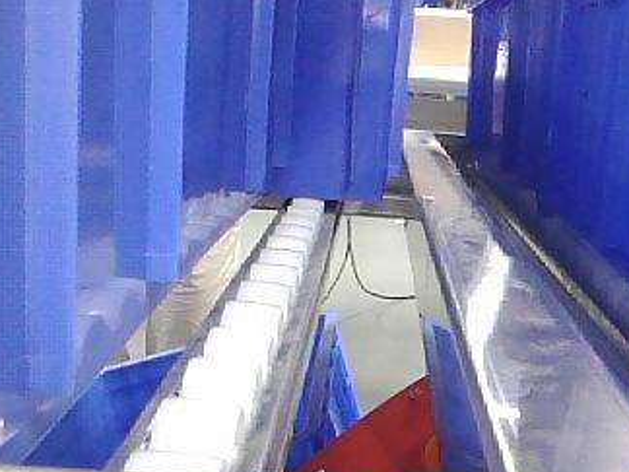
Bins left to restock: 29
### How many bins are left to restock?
29 bins

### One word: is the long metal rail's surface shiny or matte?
Shiny

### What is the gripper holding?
No gripper can be made out in view, and nothing is seen being held.

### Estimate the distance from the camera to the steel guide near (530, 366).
12.3 in.

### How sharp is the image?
Slightly soft and grainy

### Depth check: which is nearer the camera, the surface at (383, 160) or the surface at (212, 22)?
The surface at (212, 22).

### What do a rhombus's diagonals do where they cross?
They bisect each other at right angles.

